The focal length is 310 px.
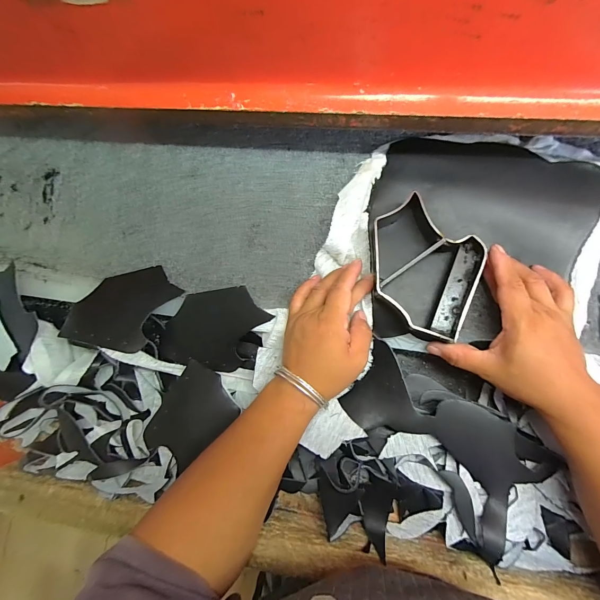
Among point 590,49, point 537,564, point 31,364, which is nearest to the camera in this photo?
point 590,49

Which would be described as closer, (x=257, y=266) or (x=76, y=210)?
(x=257, y=266)

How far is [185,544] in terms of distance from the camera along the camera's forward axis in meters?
0.234

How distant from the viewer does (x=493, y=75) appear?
26.4cm

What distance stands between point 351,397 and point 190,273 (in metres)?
0.241

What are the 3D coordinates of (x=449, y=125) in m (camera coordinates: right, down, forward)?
(0.143, -0.166, 0.293)

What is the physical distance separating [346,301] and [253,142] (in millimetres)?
235

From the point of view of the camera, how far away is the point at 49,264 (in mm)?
399

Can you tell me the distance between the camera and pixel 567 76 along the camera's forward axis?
0.254 m

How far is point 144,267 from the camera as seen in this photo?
1.246ft

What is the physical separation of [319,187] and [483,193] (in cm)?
17.9

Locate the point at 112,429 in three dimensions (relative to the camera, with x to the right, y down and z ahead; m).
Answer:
(-0.216, 0.149, 0.353)

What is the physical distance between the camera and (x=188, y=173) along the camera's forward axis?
389 millimetres

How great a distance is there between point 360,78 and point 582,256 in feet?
0.923

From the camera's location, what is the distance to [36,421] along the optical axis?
364 mm

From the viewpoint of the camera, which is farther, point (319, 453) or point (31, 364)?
point (31, 364)

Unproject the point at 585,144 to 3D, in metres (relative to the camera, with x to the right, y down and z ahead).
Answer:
(0.307, -0.167, 0.330)

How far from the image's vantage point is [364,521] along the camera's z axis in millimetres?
322

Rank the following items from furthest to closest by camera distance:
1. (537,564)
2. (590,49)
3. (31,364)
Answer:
(31,364) > (537,564) > (590,49)

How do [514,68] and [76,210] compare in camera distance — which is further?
[76,210]

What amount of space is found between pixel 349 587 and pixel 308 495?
0.128 metres

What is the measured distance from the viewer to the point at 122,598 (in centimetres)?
20.7

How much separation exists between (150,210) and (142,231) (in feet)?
0.096
